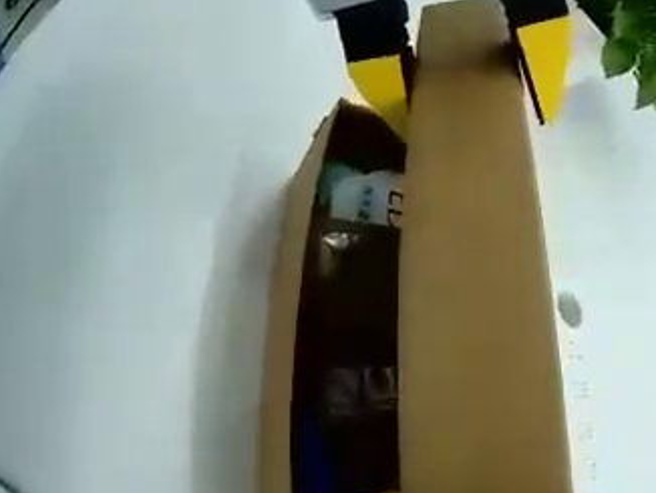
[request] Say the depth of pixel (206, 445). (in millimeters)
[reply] 222
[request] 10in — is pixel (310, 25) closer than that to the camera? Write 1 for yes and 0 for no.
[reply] 0
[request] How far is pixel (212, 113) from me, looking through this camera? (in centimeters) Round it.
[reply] 32
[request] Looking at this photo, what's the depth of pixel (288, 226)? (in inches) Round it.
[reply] 11
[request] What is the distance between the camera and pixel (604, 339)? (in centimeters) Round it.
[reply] 37
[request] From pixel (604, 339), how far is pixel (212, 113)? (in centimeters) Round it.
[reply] 44
